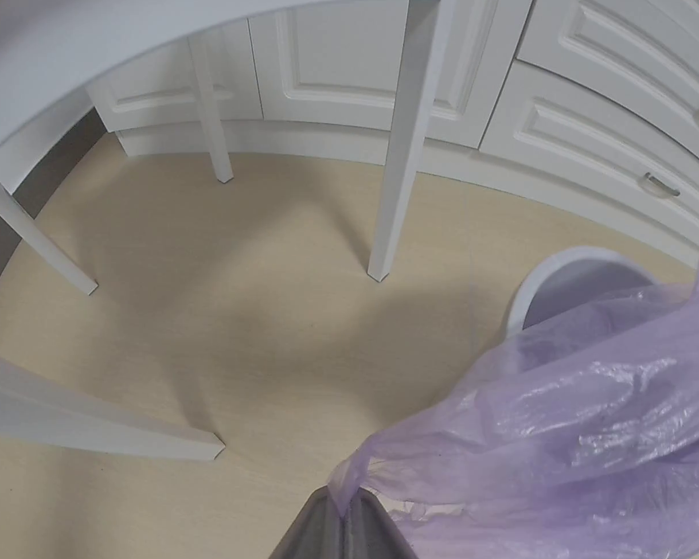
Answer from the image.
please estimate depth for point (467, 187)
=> 593 mm
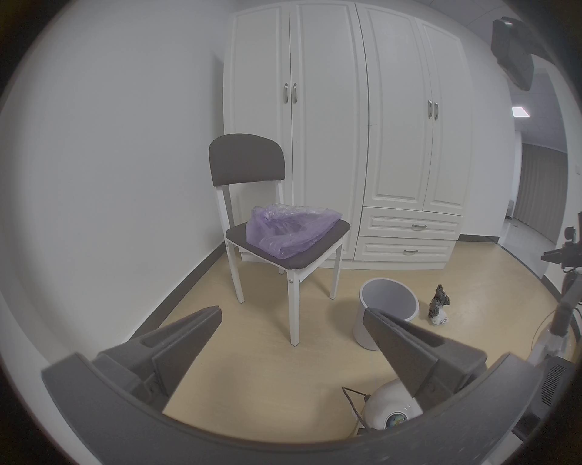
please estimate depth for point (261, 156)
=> 648 mm
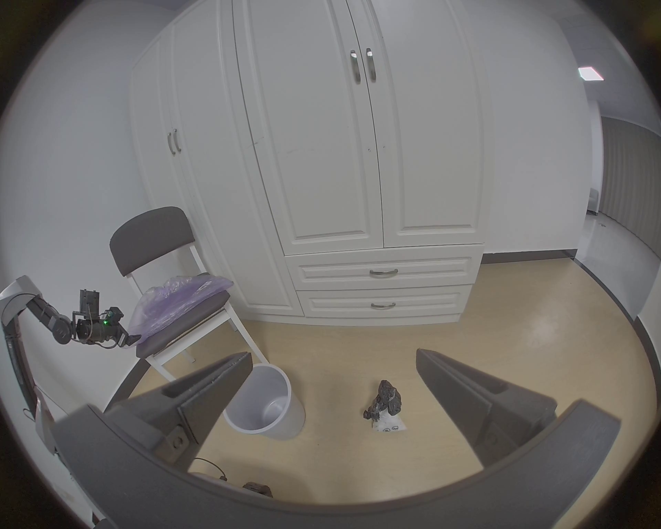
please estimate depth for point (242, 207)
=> 644 mm
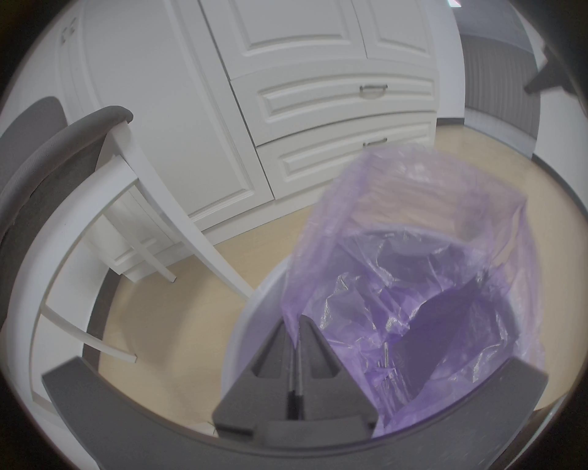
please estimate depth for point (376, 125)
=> 431 mm
